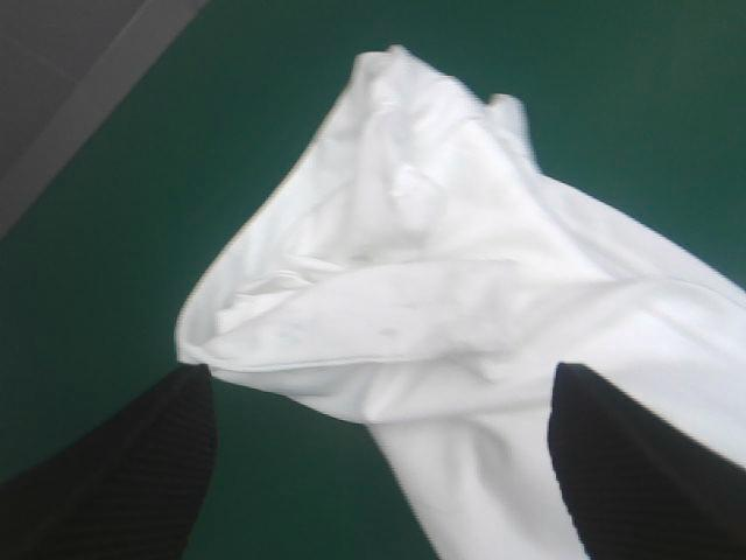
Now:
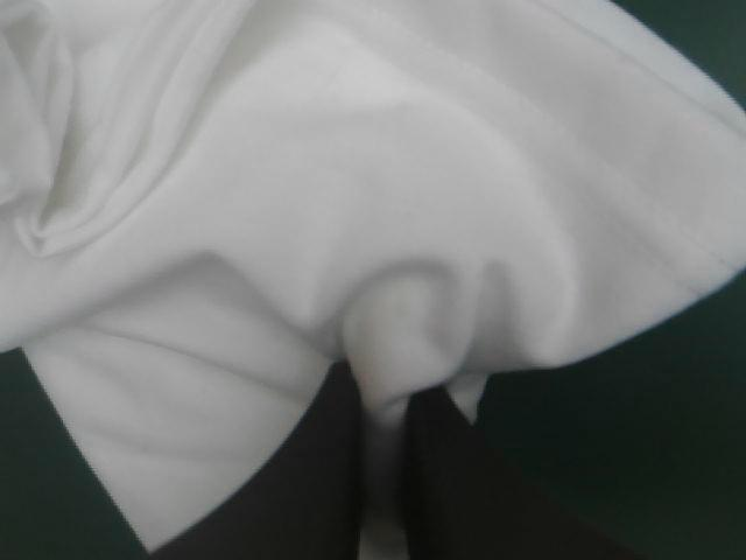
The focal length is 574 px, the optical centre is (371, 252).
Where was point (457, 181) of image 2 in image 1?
[674, 413]
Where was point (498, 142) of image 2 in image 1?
[696, 400]
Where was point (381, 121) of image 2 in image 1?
[636, 373]
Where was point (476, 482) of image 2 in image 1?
on the gripper
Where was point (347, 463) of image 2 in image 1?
on the gripper
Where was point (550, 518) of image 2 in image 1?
on the gripper
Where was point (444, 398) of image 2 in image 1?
on the gripper
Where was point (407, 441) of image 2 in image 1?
on the gripper
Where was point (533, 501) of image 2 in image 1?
on the gripper
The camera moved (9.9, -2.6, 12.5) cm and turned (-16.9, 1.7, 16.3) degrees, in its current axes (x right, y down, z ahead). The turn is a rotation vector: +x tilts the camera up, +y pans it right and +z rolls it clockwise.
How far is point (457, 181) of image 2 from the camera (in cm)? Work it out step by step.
Same point in image 1: (674, 413)
Lens distortion: small
With the camera's turn undone = (674, 413) rotated by (16.9, -1.7, -16.3) degrees = (656, 155)
Shift in x = 656 - 457 = 199 px
Pixels from centre = 656 - 371 = 285 px
Depth = (focal length × move right - pixels from centre × move ahead) / shift = (574 × 9.9 - 285 × 12.5) / 199 = (5682.6 - 3562.5) / 199 = 2120.1 / 199 = 10.7 cm
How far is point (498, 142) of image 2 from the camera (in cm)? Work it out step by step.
Same point in image 1: (696, 400)
Lens distortion: small
With the camera's turn undone = (696, 400) rotated by (16.9, -1.7, -16.3) degrees = (675, 137)
Shift in x = 675 - 498 = 177 px
Pixels from centre = 675 - 371 = 304 px
Depth = (focal length × move right - pixels from centre × move ahead) / shift = (574 × 9.9 - 304 × 12.5) / 177 = (5682.6 - 3800) / 177 = 1882.6 / 177 = 10.6 cm
